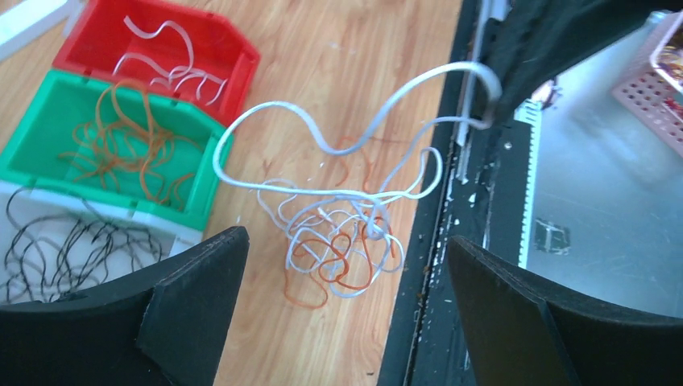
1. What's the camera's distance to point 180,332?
3.6 in.
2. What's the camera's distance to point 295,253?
16.5 in.
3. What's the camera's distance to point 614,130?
22.4 in.
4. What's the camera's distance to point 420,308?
17.1 in.
